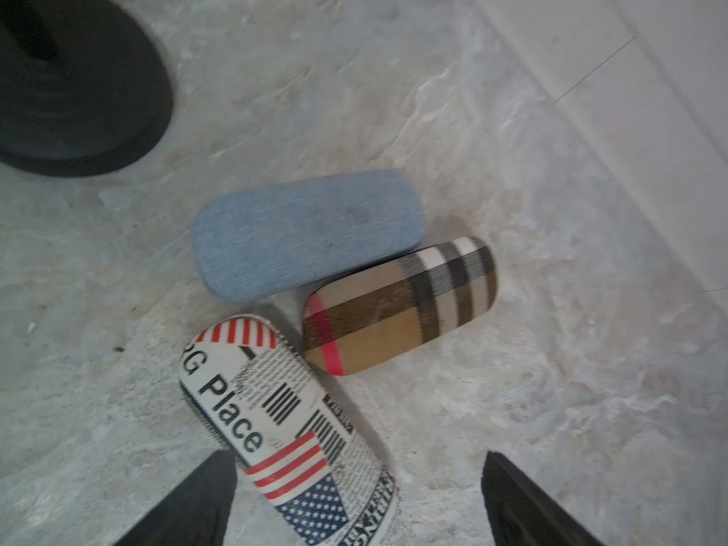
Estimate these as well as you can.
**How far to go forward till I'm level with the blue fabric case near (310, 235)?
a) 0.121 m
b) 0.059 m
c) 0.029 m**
a)

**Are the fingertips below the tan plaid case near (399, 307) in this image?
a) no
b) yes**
b)

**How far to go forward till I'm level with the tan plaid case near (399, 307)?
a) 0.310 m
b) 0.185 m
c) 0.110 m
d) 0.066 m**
c)

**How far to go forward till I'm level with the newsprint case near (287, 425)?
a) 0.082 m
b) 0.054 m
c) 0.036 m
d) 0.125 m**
b)

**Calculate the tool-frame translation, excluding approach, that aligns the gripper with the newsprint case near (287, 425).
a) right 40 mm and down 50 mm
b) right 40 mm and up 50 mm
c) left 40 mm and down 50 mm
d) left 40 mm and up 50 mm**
c)

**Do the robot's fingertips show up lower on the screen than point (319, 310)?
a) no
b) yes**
b)

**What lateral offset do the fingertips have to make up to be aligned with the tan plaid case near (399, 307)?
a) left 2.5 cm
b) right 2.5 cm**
b)

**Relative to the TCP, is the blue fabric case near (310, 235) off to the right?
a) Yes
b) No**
b)

